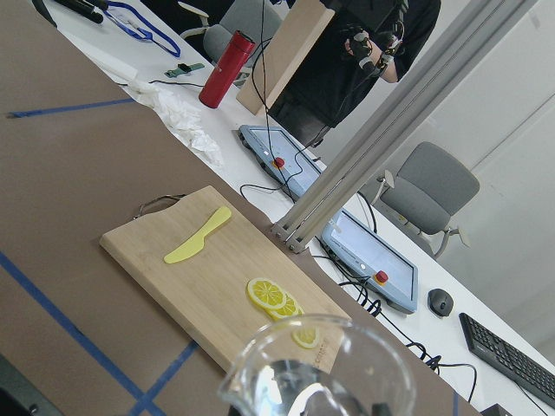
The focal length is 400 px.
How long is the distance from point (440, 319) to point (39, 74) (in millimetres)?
1068

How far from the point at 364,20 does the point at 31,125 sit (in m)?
0.90

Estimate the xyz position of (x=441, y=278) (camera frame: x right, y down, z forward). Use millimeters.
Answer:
(521, 230, 1279)

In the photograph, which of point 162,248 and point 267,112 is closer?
point 162,248

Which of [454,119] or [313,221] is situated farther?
[454,119]

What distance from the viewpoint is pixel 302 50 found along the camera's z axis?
123.3cm

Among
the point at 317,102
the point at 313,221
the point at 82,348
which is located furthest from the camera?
the point at 317,102

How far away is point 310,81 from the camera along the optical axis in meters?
1.50

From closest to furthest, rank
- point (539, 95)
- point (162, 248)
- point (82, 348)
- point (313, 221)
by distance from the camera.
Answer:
point (82, 348)
point (162, 248)
point (313, 221)
point (539, 95)

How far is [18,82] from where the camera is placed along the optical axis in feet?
2.01

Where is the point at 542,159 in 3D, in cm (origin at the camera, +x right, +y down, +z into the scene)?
(145.9, -25.9, 221.0)

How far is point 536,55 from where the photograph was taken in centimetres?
205.2

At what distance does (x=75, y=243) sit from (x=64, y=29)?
0.80 meters

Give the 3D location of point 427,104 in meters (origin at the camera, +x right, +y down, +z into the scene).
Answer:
(0.205, -0.142, 0.555)

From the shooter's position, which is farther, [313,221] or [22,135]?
[313,221]

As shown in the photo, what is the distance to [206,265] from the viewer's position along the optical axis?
54.6 cm

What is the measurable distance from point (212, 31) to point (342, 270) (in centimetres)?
179.9

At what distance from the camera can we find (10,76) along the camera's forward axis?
61.3cm

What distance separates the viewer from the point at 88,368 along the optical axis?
384 mm

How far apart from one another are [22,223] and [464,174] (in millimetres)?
2207

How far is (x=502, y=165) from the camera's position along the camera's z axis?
229.6 cm

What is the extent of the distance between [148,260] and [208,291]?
8.5 centimetres

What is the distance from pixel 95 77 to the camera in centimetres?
74.5
